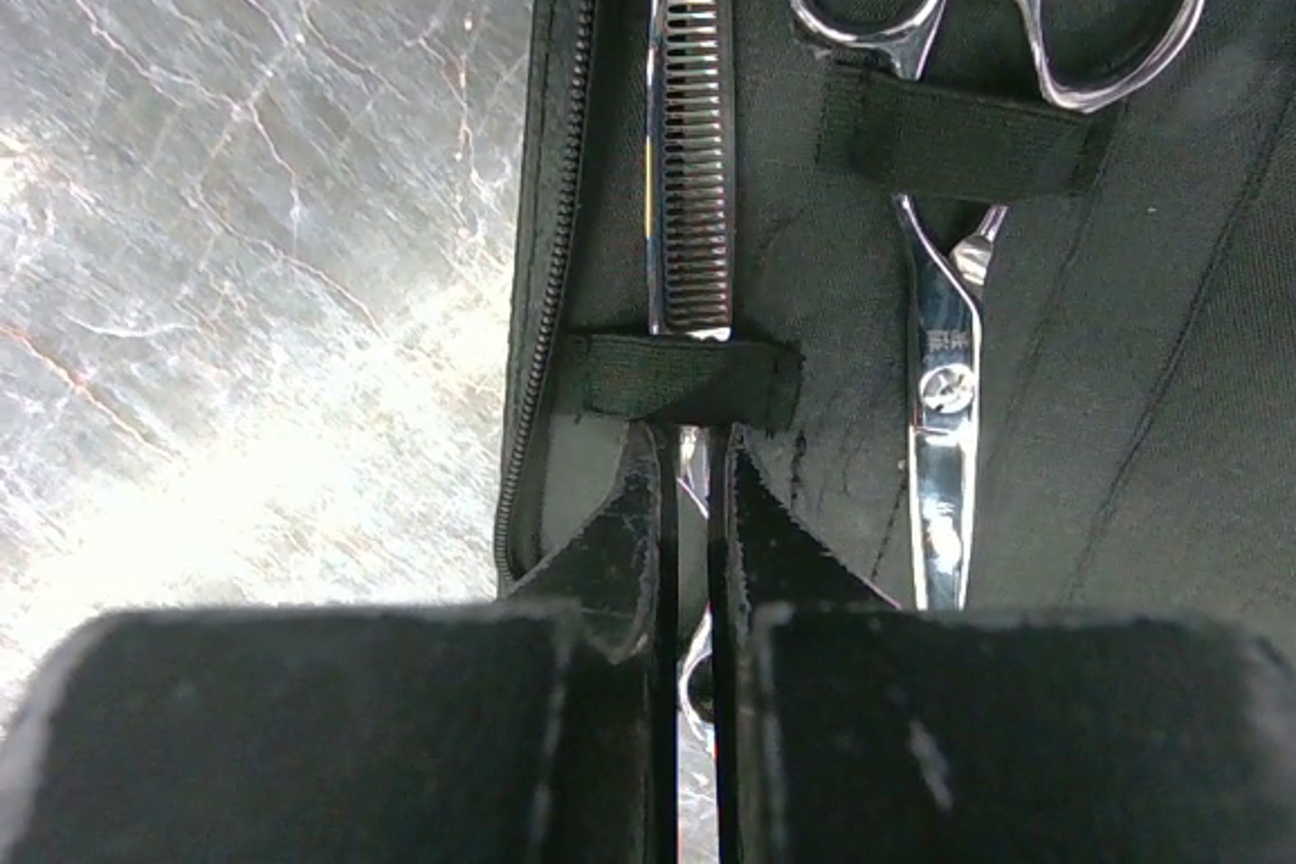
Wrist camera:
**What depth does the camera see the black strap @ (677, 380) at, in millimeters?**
Estimated at 144 millimeters.

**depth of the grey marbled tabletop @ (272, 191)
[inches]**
Close to 5.4 inches.

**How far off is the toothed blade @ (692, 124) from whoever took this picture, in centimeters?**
It's about 12.8 centimeters away.

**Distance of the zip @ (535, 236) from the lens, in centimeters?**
Maybe 14.0 centimeters.

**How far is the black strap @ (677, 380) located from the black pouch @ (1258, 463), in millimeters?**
About 108 millimeters, straight-line.

